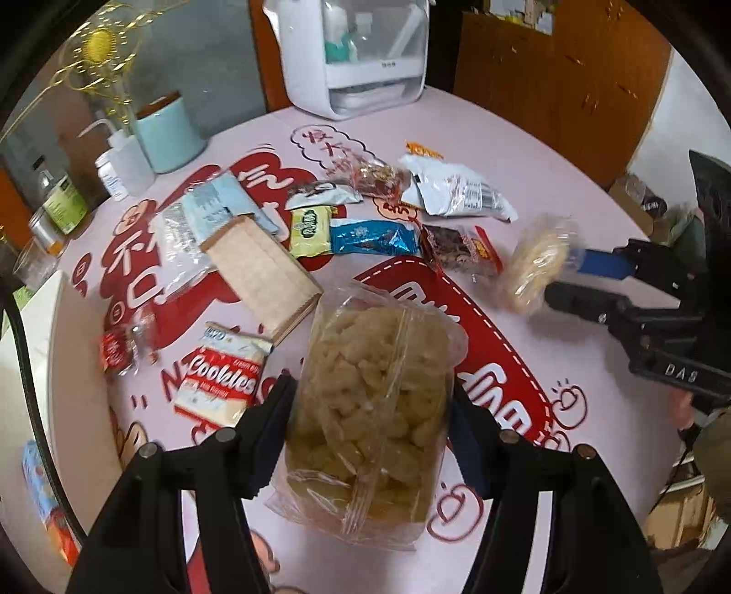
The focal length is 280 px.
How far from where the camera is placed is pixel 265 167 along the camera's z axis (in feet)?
1.12

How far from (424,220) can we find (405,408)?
233 mm

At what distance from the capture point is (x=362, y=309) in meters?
0.11

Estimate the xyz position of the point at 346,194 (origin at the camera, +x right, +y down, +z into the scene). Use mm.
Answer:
(-18, -124, 284)

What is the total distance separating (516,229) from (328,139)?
0.30 m

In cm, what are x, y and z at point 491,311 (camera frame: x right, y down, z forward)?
(11.1, 0.2, 22.8)

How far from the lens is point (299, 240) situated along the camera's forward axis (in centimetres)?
24.8

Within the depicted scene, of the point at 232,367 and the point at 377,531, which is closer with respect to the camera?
the point at 377,531

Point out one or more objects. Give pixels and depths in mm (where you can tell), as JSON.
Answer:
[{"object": "white packet", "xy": [456, 193], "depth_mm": 245}, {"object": "teal canister", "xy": [170, 132], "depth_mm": 308}, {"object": "wooden cabinet", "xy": [570, 81]}, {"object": "pink table", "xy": [570, 193], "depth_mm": 329}, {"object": "white plastic case", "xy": [365, 55]}, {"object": "white box", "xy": [58, 365]}]

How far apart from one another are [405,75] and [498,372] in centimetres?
51.4

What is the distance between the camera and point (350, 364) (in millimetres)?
98

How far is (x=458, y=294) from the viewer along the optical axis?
9.30 inches

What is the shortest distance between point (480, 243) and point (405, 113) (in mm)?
357

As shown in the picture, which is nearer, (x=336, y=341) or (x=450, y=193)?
(x=336, y=341)

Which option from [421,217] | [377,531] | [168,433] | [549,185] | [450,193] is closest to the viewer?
[377,531]

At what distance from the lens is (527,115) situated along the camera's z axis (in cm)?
124.1

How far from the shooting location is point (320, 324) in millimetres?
111

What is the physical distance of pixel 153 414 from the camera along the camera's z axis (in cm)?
18.1
